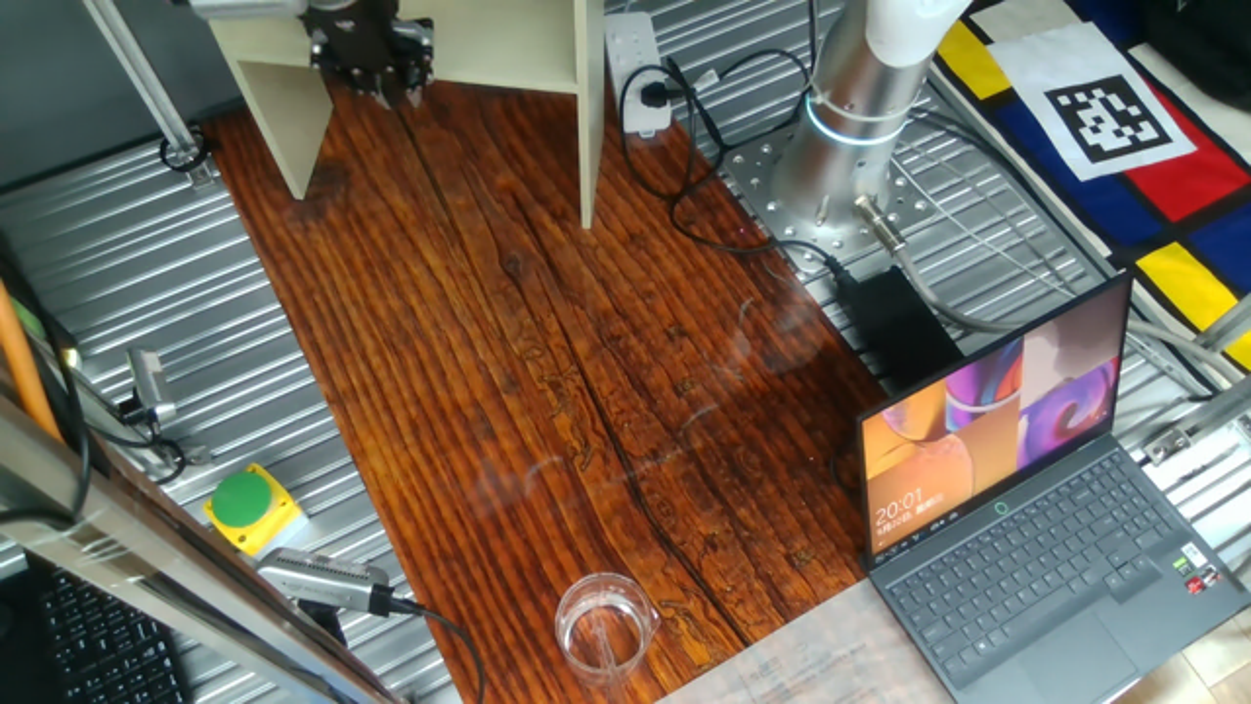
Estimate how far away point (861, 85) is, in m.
1.004
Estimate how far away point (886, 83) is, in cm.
99.5
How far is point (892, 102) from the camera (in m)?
1.025
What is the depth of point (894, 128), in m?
1.080
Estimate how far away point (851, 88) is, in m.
1.016
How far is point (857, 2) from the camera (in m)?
0.934
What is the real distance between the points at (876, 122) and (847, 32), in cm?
12.2
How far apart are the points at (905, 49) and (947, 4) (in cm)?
6.2
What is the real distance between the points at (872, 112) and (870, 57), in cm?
8.2
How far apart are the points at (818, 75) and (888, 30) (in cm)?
14.2
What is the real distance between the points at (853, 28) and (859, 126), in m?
0.129
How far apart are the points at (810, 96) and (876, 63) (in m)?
0.129
